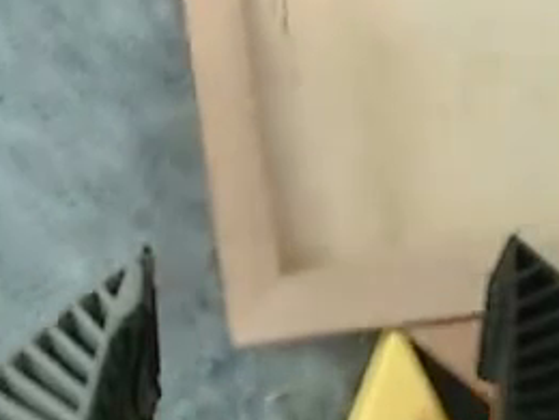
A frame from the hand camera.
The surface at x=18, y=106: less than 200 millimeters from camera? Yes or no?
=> yes
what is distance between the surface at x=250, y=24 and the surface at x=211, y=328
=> 47 millimeters
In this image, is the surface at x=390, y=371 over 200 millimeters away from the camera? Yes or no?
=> no
